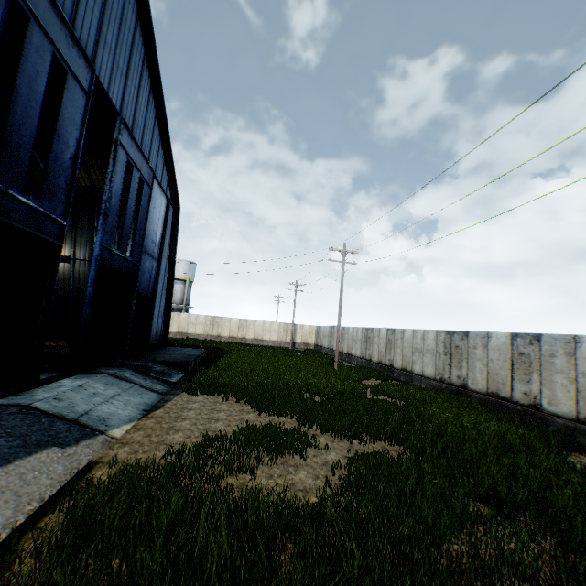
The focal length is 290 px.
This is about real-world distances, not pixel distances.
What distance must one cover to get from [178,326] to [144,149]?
31.0m

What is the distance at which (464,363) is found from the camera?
15.0 metres

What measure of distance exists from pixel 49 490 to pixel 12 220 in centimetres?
643

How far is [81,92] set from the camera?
944 centimetres

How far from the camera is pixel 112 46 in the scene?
11.2 metres

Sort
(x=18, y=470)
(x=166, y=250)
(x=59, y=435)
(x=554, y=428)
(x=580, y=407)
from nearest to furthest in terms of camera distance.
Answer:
1. (x=18, y=470)
2. (x=59, y=435)
3. (x=580, y=407)
4. (x=554, y=428)
5. (x=166, y=250)

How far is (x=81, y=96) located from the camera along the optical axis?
9.46m

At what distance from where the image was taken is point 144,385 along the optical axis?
11852 millimetres

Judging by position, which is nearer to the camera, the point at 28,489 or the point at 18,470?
the point at 28,489

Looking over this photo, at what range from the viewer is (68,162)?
920cm

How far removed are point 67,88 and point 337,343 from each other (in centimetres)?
1909

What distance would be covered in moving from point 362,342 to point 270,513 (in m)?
24.7

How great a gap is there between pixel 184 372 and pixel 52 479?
36.0 feet

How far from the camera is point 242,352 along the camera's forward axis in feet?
94.0

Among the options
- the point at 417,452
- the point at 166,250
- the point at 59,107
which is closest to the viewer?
the point at 417,452

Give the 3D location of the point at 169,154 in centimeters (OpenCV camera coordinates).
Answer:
(-804, -905, 1912)

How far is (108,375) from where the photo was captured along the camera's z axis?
441 inches

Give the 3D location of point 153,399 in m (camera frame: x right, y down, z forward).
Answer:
(-5.12, 3.91, 10.73)

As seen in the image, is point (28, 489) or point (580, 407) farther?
point (580, 407)

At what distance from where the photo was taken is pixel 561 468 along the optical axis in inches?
264

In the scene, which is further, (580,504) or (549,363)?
(549,363)

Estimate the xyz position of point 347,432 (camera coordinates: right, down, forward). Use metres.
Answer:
(1.62, 4.16, 8.73)

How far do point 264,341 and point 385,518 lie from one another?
40213mm
